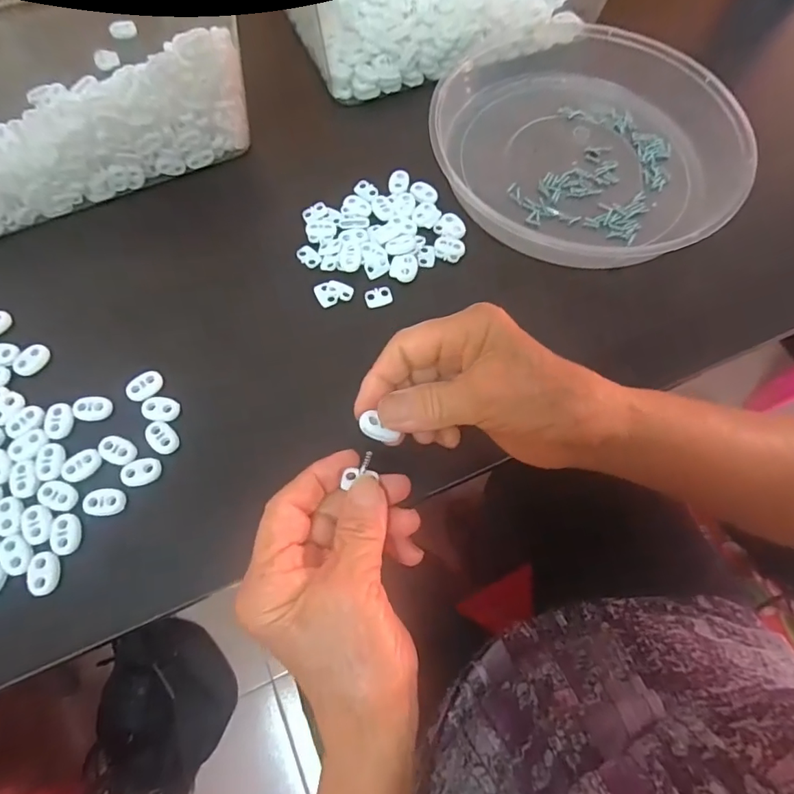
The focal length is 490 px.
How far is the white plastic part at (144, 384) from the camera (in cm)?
30.8
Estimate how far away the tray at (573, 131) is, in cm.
38.8
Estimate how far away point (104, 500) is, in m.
0.277
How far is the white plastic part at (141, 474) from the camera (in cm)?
28.9
